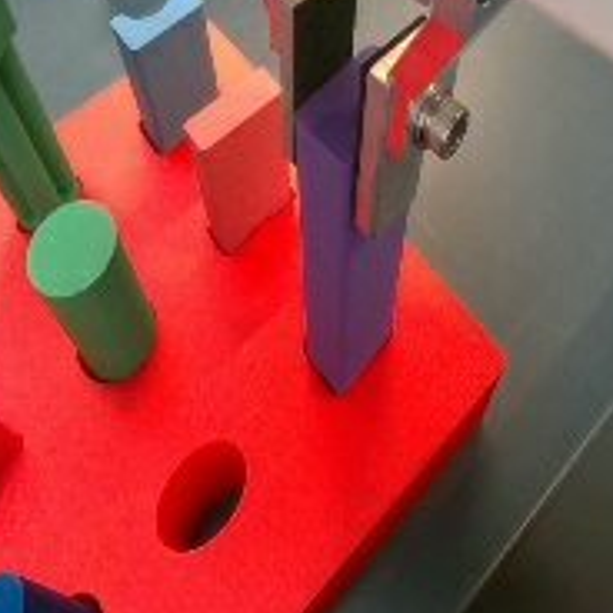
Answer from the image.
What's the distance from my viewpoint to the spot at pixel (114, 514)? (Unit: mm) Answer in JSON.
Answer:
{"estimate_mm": 200}
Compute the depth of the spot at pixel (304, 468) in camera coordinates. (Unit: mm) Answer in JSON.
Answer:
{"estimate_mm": 203}
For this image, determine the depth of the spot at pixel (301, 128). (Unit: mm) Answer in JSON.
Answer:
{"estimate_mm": 141}
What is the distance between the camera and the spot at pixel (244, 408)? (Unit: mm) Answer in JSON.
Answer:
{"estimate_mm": 214}
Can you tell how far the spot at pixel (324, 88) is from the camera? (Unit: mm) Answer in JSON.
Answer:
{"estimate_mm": 145}
